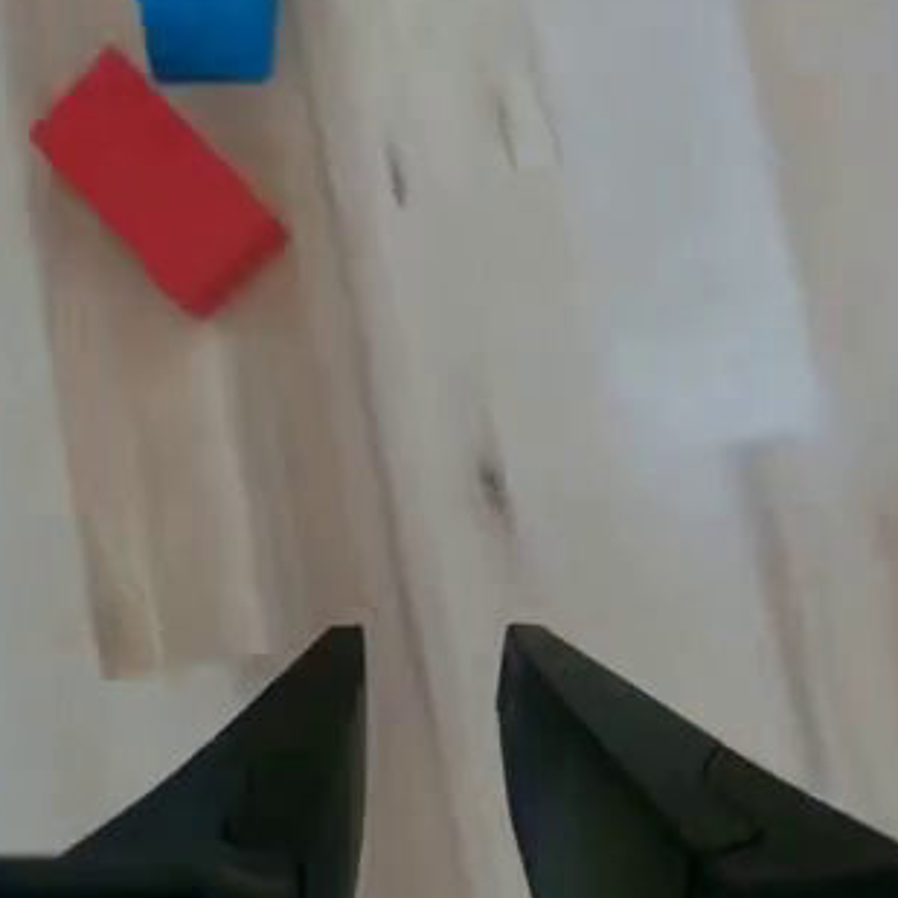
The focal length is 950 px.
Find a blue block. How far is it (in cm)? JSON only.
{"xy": [204, 42], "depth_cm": 22.5}
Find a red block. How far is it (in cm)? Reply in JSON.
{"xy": [129, 152], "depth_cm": 22.0}
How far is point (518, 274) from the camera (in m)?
0.21
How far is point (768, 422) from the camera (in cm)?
20.3
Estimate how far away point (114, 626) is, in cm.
23.2
